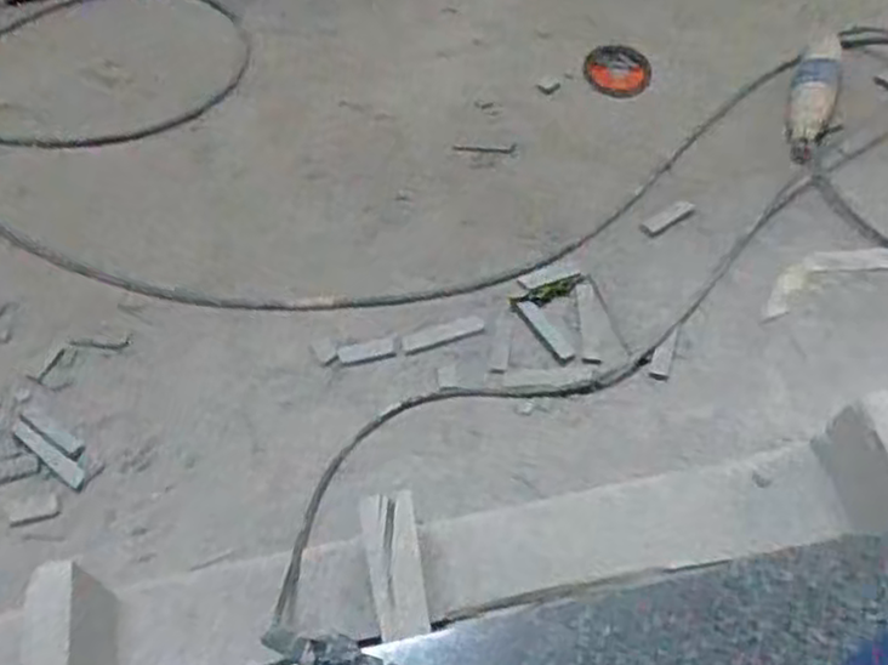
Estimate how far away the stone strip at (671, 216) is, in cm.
94.9
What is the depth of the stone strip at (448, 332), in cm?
87.6
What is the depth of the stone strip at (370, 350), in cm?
86.2
